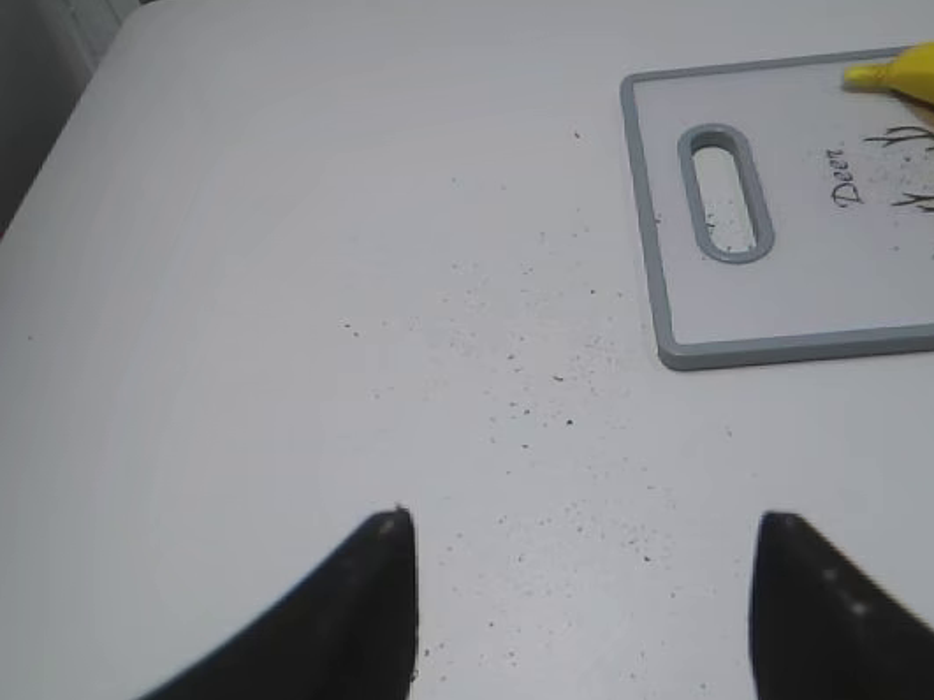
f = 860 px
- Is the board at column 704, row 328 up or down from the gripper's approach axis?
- It's down.
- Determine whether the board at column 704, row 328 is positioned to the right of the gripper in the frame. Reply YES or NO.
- YES
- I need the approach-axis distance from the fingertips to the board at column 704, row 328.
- About 29.4 cm, forward only.
